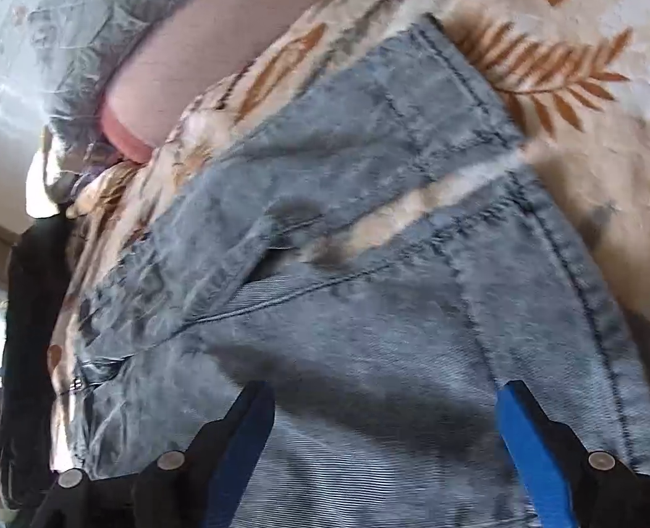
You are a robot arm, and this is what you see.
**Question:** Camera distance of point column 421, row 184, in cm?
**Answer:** Looks like 22.2 cm.

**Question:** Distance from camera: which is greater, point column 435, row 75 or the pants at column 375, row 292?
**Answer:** I'd go with point column 435, row 75.

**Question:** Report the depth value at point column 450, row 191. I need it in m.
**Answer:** It's 0.208 m away.

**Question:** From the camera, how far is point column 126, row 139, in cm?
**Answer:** 69.7 cm or so.

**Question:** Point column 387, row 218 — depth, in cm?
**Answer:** Estimated at 23.0 cm.

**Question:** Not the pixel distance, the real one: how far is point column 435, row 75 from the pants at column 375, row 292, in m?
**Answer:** The distance is about 0.164 m.

